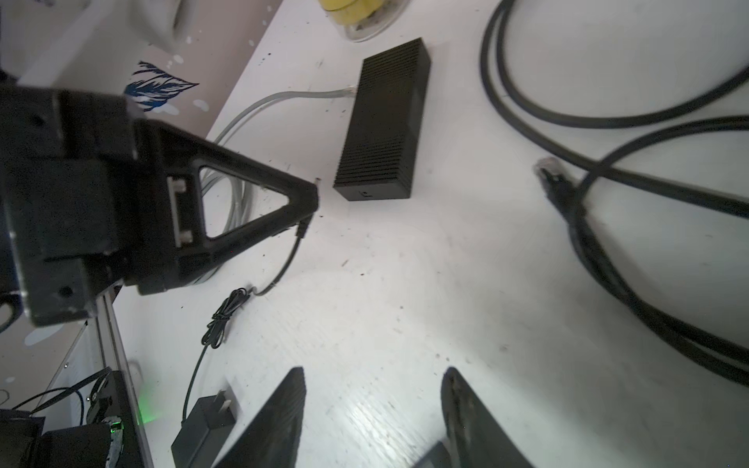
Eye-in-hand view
**Tapping the black plug located at (209,423) on its right side as the camera sees it: will that move the black plug located at (209,423) away from the black power brick located at (378,160)? Return JSON.**
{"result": "yes"}

**Taking image rows numbered from the bottom, is the row of the black power brick located at (378,160) minus the row of the black plug located at (209,423) negative or positive? Return JSON.**
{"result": "positive"}

**After turning the image a quarter turn clockwise, would the black plug located at (209,423) sit below or above the black power brick located at (378,160)? Return JSON.**
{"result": "above"}

